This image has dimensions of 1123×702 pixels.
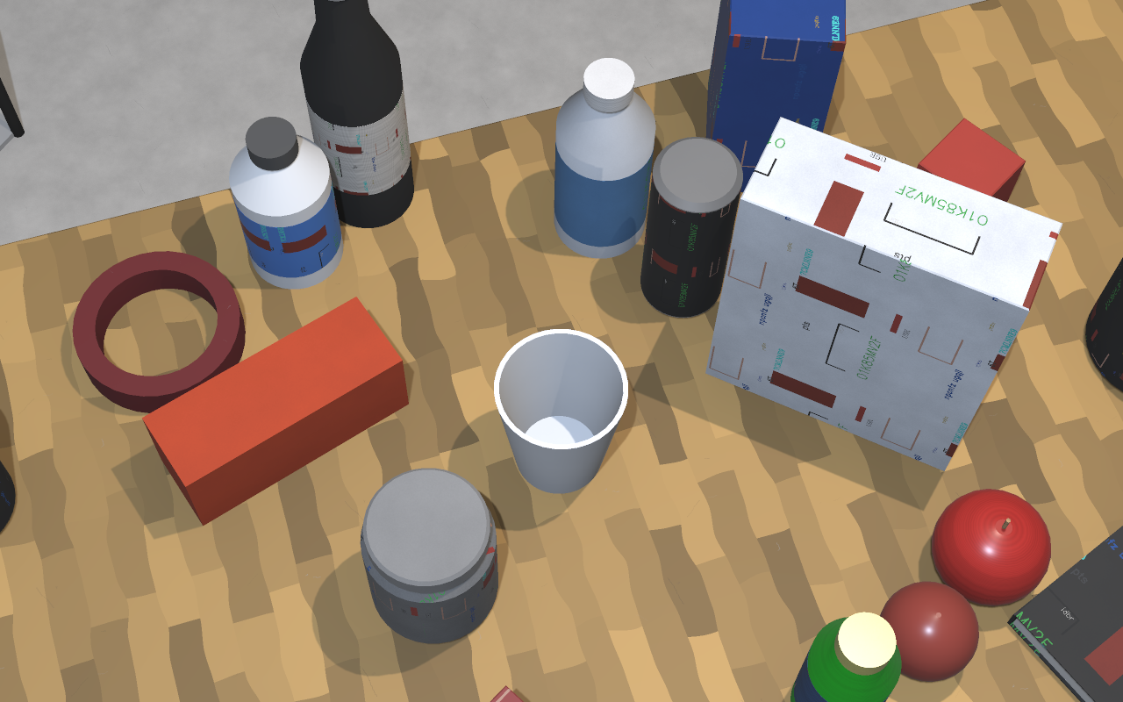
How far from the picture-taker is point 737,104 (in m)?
1.062

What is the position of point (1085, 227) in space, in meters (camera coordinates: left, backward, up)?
(-0.350, -1.140, 0.082)

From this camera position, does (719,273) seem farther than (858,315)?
Yes

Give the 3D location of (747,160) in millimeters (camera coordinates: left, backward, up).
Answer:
(-121, -1114, 125)

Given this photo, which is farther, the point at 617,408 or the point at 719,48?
the point at 719,48

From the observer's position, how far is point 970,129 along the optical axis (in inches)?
43.92

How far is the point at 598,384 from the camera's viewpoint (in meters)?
1.018

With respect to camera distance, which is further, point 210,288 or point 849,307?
point 210,288

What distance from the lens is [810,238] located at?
0.906m

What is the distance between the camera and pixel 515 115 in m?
2.269

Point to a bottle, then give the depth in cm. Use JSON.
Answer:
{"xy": [286, 205], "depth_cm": 102.8}

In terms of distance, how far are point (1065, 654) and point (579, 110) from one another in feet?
1.397

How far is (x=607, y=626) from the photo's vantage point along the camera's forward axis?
39.58 inches

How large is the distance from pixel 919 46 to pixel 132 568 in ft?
2.113

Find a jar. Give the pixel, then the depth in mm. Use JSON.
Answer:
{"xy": [430, 555], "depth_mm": 922}

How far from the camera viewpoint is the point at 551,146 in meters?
1.164

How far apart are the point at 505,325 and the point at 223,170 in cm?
121.3

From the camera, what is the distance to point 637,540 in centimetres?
103.1

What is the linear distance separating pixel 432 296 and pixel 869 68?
1.157ft
